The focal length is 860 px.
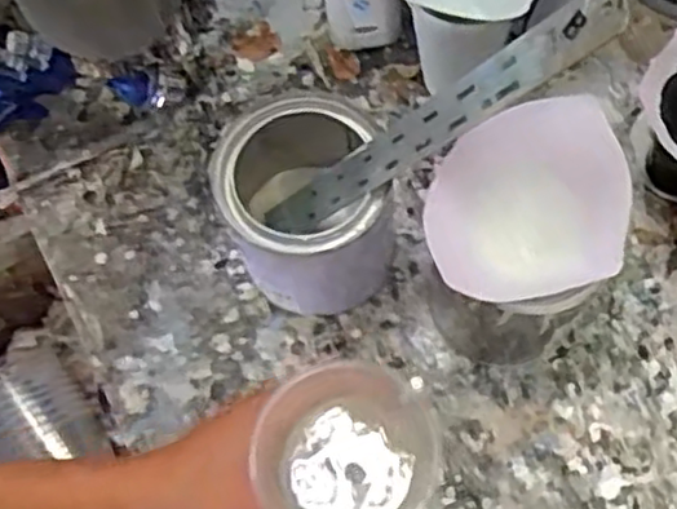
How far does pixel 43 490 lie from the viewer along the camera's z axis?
0.433 meters

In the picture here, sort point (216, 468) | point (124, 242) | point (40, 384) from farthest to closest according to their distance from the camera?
point (40, 384) > point (124, 242) > point (216, 468)

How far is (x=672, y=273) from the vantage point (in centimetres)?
61.0

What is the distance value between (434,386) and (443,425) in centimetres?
2.7

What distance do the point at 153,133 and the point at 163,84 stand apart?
0.045 metres

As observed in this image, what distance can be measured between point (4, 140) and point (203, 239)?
17.7 centimetres

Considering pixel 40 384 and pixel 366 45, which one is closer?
pixel 366 45

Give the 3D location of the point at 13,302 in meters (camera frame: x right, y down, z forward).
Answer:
(-0.272, 0.039, 0.774)

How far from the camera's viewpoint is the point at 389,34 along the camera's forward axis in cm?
67.2

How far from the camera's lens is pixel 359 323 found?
1.999ft

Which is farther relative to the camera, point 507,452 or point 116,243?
point 116,243

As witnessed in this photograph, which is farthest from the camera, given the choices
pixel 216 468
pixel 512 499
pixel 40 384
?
pixel 40 384

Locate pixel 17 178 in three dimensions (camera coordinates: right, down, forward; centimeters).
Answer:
(-23.4, -5.7, 66.7)

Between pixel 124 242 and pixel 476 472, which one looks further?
pixel 124 242

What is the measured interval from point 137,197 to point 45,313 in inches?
8.62

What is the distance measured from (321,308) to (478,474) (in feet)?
0.512

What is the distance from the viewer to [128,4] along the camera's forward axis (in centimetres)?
46.9

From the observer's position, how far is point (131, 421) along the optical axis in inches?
23.93

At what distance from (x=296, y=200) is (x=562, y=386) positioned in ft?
0.729

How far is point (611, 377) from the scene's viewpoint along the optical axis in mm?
587

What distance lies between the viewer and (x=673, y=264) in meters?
0.613

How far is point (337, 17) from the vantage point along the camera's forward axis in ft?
2.137

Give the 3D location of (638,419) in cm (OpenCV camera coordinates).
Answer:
(20.6, 11.3, 57.7)
